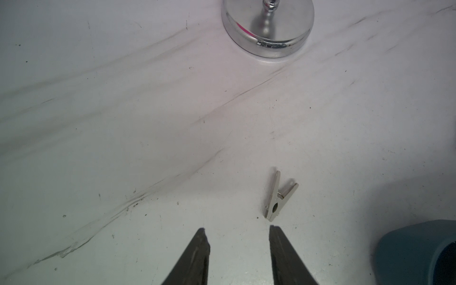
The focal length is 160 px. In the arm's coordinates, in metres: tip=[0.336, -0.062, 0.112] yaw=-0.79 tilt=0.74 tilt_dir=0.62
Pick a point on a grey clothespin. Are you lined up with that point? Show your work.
Grey clothespin: pixel (277, 197)
Going straight down, the gripper lands at: (221, 210)
Error right in the image ≈ 0.068 m
Error up in the image ≈ 0.013 m
Image right, in the arm's axes = (cos(yaw), sin(yaw)) = (cos(-0.79), sin(-0.79)) = (0.704, -0.710)
Image up, in the arm's axes = (-sin(yaw), cos(yaw)) = (0.710, 0.704)
Move = error right × image right + error up × image up = 0.068 × (0.704, -0.710) + 0.013 × (0.710, 0.704) = (0.057, -0.039) m
Target = tip + move = (0.336, -0.062) + (0.057, -0.039) = (0.393, -0.101) m
Distance to move = √(0.057² + (-0.039)²) = 0.069 m
Lined up (within 0.02 m)? 0.069 ≥ 0.02, so no
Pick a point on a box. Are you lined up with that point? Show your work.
Box: pixel (415, 251)
Going straight down, the gripper lands at: (221, 210)
Error right in the image ≈ 0.192 m
Error up in the image ≈ -0.035 m
Image right, in the arm's axes = (cos(yaw), sin(yaw)) = (cos(-0.79), sin(-0.79)) = (0.704, -0.710)
Image up, in the arm's axes = (-sin(yaw), cos(yaw)) = (0.710, 0.704)
Move = error right × image right + error up × image up = 0.192 × (0.704, -0.710) + (-0.035) × (0.710, 0.704) = (0.110, -0.161) m
Target = tip + move = (0.336, -0.062) + (0.110, -0.161) = (0.446, -0.223) m
Distance to move = √(0.110² + (-0.161)²) = 0.195 m
Lined up (within 0.02 m)? 0.195 ≥ 0.02, so no
